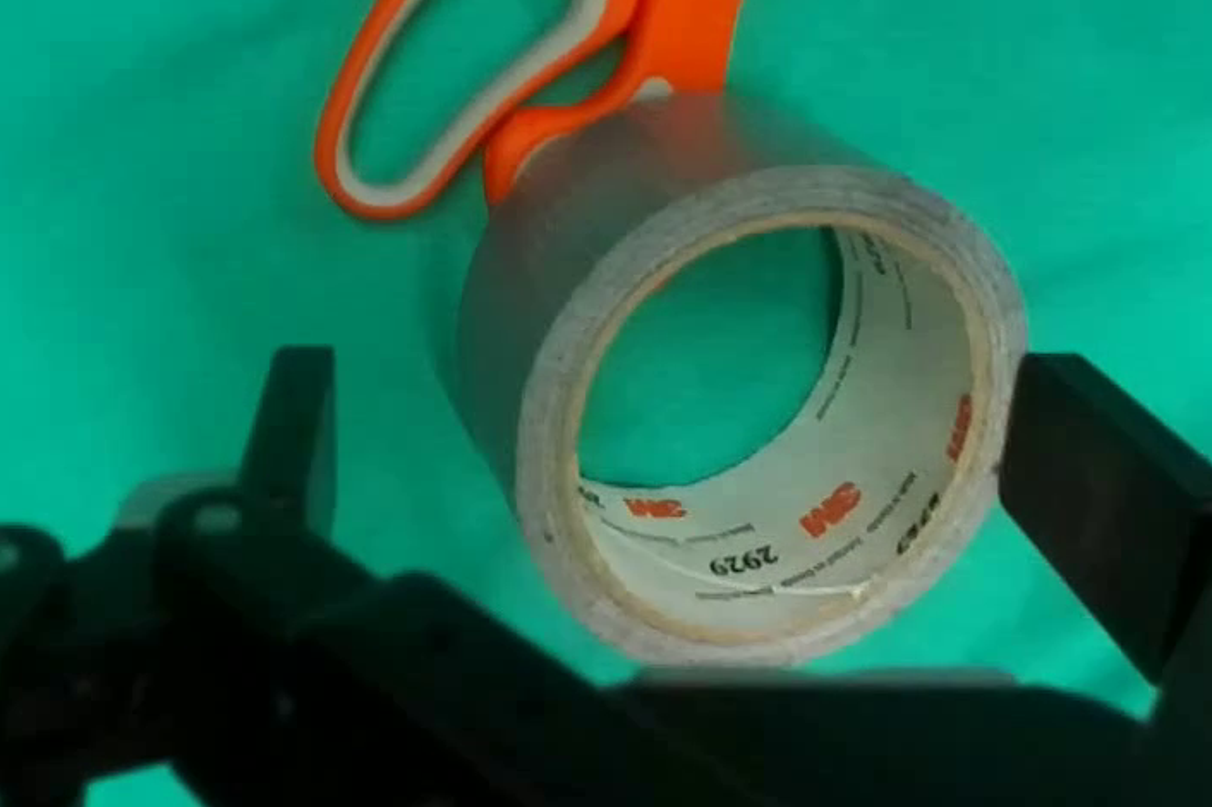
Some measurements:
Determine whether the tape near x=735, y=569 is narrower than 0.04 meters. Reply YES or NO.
NO
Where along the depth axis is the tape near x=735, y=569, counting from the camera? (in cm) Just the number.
24.3
